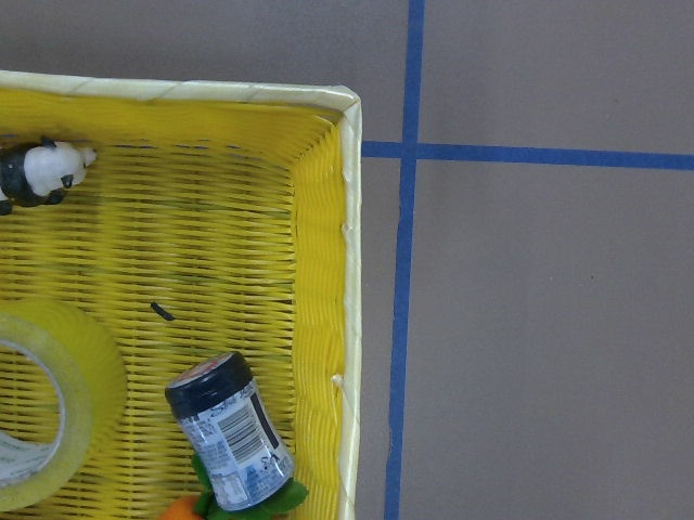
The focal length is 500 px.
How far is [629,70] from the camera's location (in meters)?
0.325

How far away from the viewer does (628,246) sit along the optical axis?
334 mm

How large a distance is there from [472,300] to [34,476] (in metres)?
0.284

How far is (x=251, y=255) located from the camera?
314mm

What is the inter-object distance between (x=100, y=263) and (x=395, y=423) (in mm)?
216

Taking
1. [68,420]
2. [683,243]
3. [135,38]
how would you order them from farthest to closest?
[683,243]
[135,38]
[68,420]

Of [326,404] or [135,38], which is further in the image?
[135,38]

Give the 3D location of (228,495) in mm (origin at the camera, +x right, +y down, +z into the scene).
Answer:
(-66, 133, 279)

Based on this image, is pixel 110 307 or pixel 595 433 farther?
pixel 595 433

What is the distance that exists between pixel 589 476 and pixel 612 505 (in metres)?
0.028

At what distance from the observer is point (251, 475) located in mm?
281

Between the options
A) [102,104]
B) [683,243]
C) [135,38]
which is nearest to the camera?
[102,104]

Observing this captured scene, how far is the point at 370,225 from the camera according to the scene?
0.326 metres

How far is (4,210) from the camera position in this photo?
0.303 meters

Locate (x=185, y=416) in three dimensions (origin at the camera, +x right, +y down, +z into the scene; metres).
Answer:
(-0.089, 0.088, 0.277)

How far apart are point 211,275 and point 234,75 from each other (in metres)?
0.128

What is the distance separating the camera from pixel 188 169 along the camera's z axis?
0.308m

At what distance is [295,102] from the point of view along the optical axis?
239mm

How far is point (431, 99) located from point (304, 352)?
17.9cm

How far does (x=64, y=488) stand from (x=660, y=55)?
0.478 m

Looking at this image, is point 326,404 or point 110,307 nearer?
point 326,404

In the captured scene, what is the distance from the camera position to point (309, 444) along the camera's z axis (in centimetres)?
29.4

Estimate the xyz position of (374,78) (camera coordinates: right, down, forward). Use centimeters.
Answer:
(1.7, -11.5, 31.9)
